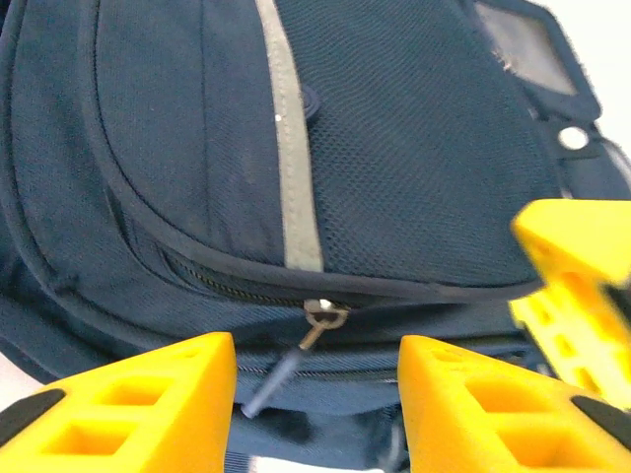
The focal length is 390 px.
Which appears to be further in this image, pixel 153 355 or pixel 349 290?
pixel 349 290

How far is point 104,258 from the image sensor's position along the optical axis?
0.379 ft

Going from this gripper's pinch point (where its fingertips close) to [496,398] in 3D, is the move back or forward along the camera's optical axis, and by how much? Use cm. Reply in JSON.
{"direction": "back", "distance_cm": 2.4}

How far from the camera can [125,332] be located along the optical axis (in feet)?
0.38

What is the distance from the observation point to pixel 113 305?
4.62 inches

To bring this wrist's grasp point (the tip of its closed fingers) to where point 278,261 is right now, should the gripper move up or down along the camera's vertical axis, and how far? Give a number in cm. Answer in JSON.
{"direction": "up", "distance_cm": 2.3}

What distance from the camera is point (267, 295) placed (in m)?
0.10

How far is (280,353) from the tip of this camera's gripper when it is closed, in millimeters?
23

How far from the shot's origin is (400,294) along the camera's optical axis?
0.11 m

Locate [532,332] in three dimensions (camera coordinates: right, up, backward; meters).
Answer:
(0.076, -0.034, -0.132)

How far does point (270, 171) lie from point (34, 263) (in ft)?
0.24

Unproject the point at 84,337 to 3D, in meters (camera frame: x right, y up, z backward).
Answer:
(-0.081, -0.036, -0.135)

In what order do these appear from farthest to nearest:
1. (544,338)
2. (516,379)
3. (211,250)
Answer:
(544,338), (211,250), (516,379)

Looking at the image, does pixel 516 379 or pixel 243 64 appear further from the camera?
pixel 243 64

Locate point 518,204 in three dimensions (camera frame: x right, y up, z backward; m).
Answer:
(0.069, 0.010, -0.130)

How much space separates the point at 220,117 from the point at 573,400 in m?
0.10

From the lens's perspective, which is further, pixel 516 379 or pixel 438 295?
pixel 438 295

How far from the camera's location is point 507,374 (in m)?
0.07

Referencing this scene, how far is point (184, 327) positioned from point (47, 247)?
0.157 feet

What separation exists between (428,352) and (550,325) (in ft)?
0.23

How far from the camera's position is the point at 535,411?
0.06m

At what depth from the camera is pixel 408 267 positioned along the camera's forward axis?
0.355 feet

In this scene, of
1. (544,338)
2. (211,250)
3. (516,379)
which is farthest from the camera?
(544,338)

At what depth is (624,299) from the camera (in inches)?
3.79

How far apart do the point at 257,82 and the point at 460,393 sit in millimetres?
98

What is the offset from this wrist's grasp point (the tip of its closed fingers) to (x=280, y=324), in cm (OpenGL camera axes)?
(-1.1, 0.4, -1.7)
